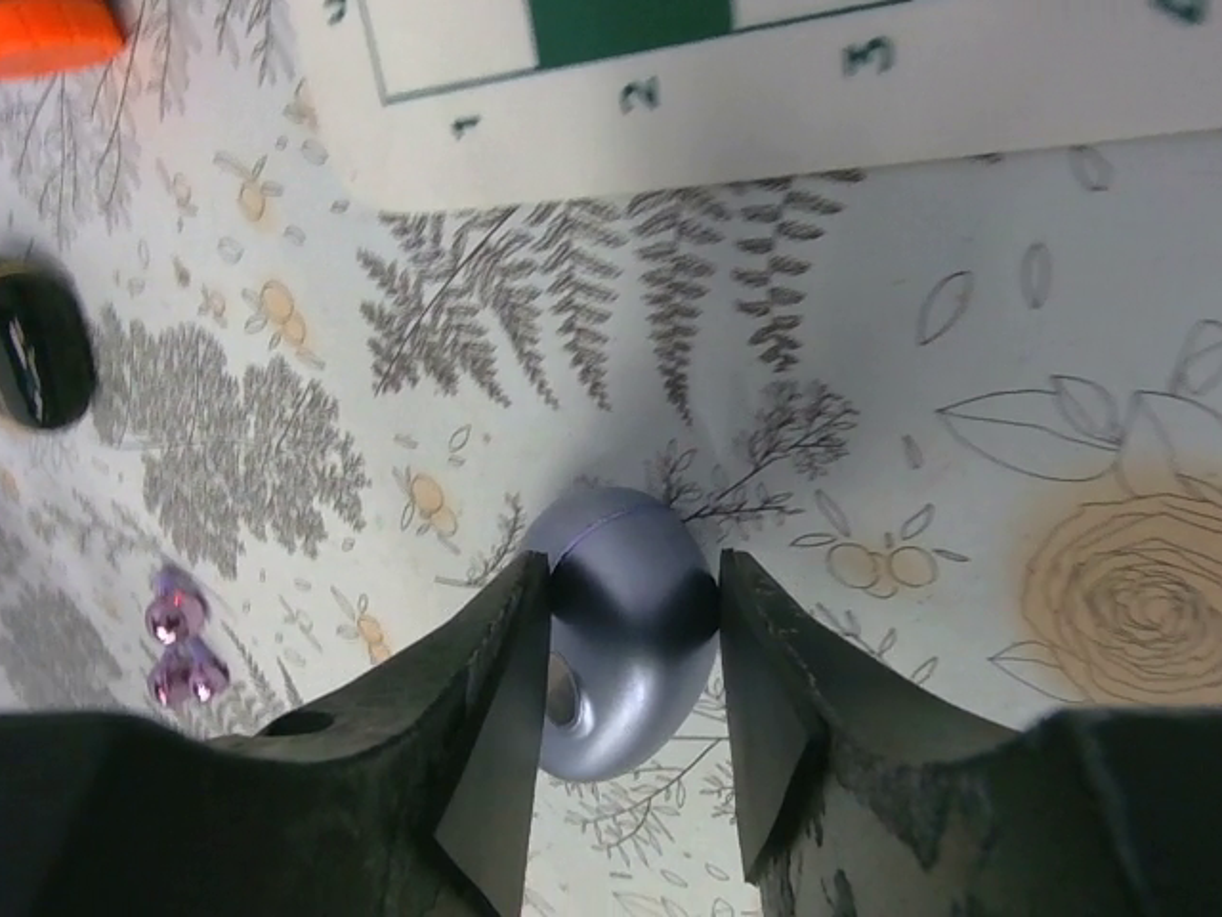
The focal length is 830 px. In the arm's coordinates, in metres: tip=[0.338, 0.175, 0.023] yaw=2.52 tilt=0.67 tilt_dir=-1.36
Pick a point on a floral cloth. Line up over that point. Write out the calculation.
Floral cloth: pixel (1028, 386)
Where the gripper would land: (635, 569)
Offset right in the picture ≈ 0.056 m
Offset up in the picture ≈ 0.039 m
Picture right, in the arm's axes = (cos(yaw), sin(yaw)) = (cos(2.52), sin(2.52)) = (-0.813, 0.582)
Picture up, in the arm's axes = (-sin(yaw), cos(yaw)) = (-0.582, -0.813)
Move = offset right × picture right + offset up × picture up = 0.056 × (-0.813, 0.582) + 0.039 × (-0.582, -0.813) = (-0.068, 0.001) m
Target = tip + move = (0.338, 0.175) + (-0.068, 0.001) = (0.270, 0.176) m
Distance to move = √((-0.068)² + 0.001²) = 0.068 m
Lined up to begin with (within 0.02 m)? 0.068 ≥ 0.02, so no
